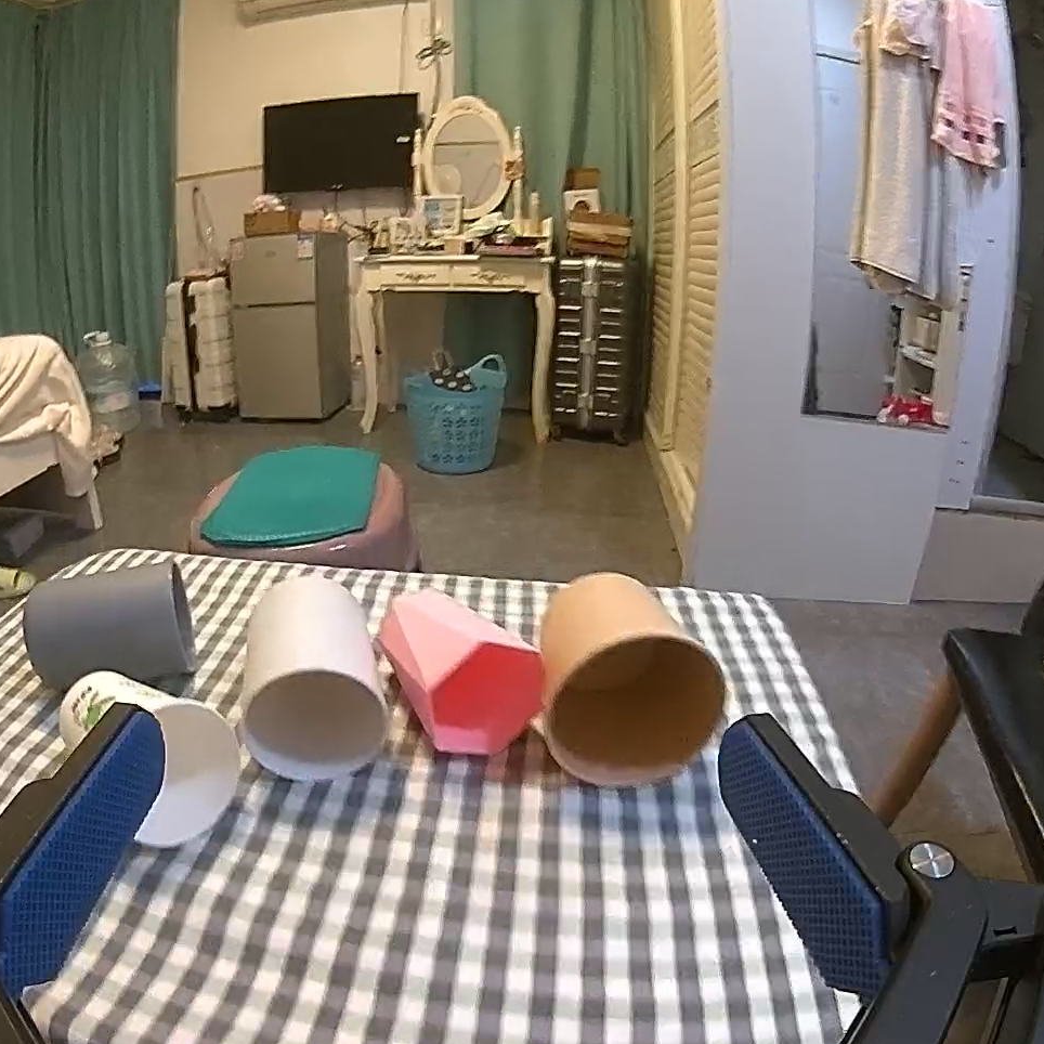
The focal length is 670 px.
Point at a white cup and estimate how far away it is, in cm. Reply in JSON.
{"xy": [315, 717], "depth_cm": 31.4}
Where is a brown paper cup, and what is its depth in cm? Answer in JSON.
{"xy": [635, 692], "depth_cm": 34.7}
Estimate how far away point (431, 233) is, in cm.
255.2
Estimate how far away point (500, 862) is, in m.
0.261
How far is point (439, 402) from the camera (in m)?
2.098
